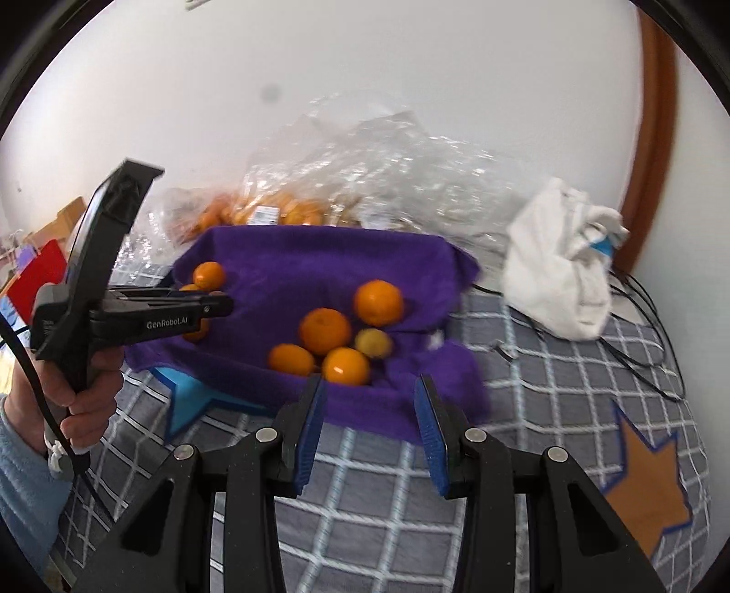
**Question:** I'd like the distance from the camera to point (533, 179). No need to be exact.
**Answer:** about 15 inches

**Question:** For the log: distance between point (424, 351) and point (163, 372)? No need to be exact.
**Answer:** about 10 inches

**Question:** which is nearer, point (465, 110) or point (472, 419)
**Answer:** point (472, 419)

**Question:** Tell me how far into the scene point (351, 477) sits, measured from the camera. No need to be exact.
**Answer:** about 7 inches

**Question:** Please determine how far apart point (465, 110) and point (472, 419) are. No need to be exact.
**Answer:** about 16 inches

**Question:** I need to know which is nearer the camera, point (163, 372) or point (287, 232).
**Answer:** point (163, 372)

